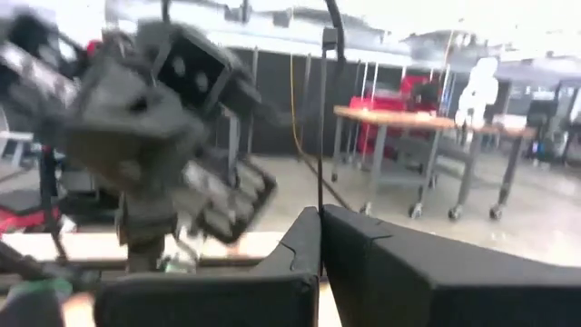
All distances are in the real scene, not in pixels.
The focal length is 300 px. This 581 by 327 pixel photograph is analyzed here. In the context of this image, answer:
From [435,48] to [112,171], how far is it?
5.369 m

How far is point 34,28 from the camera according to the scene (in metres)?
0.178

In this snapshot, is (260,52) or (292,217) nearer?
(292,217)

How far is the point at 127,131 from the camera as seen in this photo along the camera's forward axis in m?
0.150

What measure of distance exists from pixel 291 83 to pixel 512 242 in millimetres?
3313

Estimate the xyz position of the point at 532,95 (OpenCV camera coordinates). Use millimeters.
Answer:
(3661, -1061, 4421)

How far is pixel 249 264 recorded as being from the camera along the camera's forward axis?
54.0cm

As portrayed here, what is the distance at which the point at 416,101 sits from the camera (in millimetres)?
3969

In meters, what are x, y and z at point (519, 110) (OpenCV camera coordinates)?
(3.523, -0.853, 4.492)

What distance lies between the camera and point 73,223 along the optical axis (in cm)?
199.8

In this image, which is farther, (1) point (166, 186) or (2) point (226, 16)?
(2) point (226, 16)

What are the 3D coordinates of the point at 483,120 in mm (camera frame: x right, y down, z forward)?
(1851, -437, 2814)

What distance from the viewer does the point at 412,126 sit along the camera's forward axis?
276.3cm

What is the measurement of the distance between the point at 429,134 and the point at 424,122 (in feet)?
1.427

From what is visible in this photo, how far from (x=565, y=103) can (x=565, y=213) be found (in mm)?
1944

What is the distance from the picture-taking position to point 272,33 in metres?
4.422

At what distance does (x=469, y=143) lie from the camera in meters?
2.955

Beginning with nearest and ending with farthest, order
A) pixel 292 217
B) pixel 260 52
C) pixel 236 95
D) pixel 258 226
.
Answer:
pixel 236 95, pixel 258 226, pixel 292 217, pixel 260 52

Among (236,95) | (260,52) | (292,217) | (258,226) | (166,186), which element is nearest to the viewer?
(166,186)

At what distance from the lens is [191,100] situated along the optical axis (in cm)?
20.9

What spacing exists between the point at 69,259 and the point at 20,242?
6.18 inches

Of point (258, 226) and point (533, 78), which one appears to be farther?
point (533, 78)

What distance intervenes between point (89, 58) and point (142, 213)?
31.6cm
